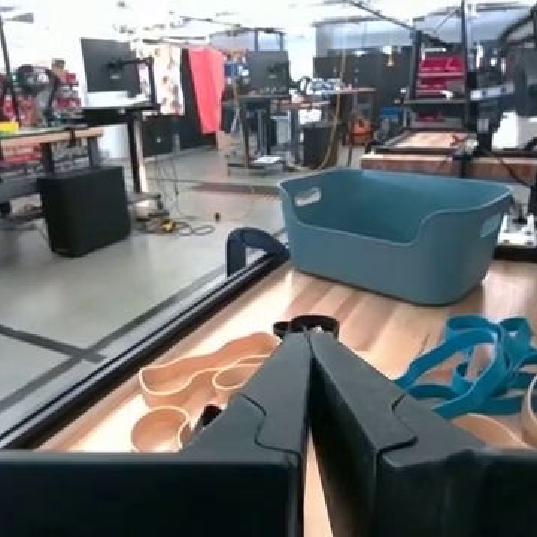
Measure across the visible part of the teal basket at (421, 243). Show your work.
Actual span ≈ 25.5 cm
Edge pixels: (287, 225), (495, 247)
Span in pixels = √((495 - 287)² + (247 - 225)²) = 209 px
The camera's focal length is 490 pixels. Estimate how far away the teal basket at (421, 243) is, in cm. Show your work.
Distance = focal length × actual span / span in pixels = 490 × 25.5 / 209 = 59.8 cm
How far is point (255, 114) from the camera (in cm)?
520.3
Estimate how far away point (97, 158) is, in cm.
390.5
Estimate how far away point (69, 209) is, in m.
3.468
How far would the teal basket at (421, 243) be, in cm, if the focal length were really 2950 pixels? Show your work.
Distance = focal length × actual span / span in pixels = 2950 × 25.5 / 209 = 359.9 cm
